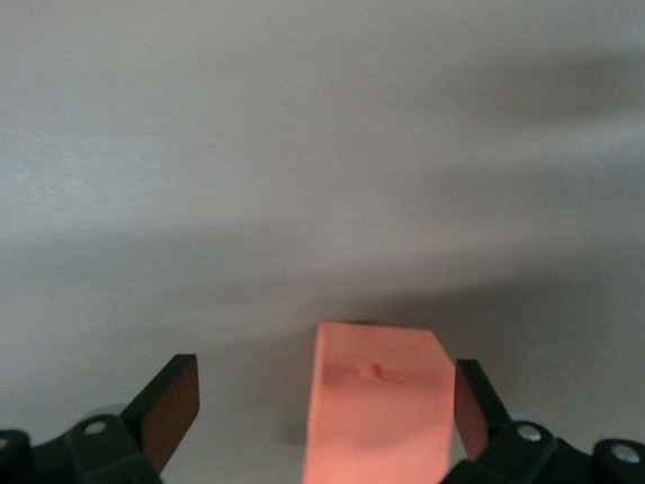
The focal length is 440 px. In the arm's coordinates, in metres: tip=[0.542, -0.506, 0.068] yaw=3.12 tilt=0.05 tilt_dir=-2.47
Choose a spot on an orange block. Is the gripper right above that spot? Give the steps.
Orange block: at (382, 391)
Spot straight below the gripper: (328, 363)
Gap right in the image ~ 0.022 m
Gap up in the image ~ -0.010 m
Image right, in the arm's axes = (cos(yaw), sin(yaw)) = (cos(3.12), sin(3.12)) = (-1.000, 0.022)
Image up, in the arm's axes = (-sin(yaw), cos(yaw)) = (-0.022, -1.000)
Move = gap right * image right + gap up * image up = 0.022 * (-1.000, 0.022) + (-0.010) * (-0.022, -1.000) = (-0.022, 0.010) m
Goal = tip + move = (0.542, -0.506) + (-0.022, 0.010) = (0.520, -0.496) m
Distance to move = sqrt((-0.022)**2 + 0.010**2) = 0.024 m
Lined up (within 0.02 m)? 0.024 >= 0.02, so no
